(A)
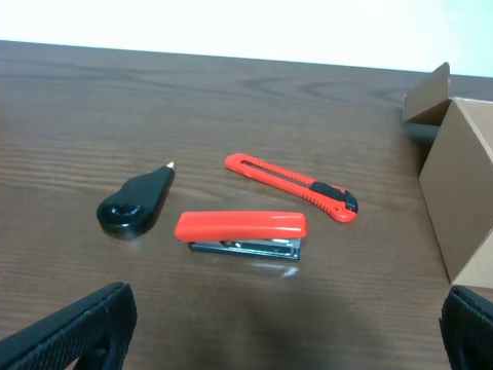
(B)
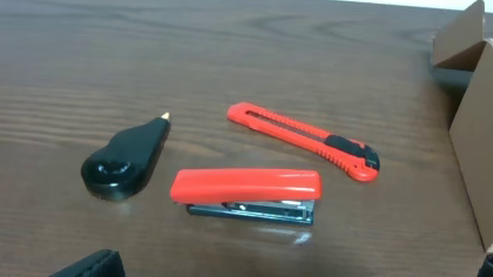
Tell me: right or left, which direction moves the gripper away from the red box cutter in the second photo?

left

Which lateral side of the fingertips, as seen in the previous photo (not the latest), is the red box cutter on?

right

